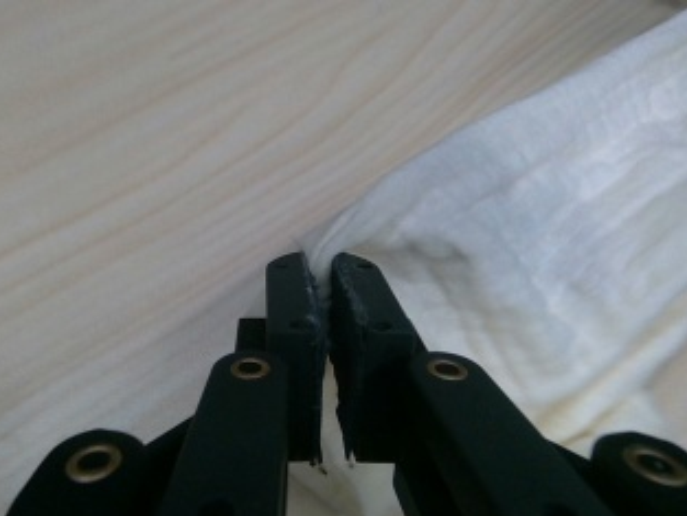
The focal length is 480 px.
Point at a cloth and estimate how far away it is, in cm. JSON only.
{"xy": [545, 236], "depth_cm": 16.6}
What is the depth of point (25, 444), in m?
0.138
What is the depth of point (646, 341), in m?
0.136
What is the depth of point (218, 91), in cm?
20.7
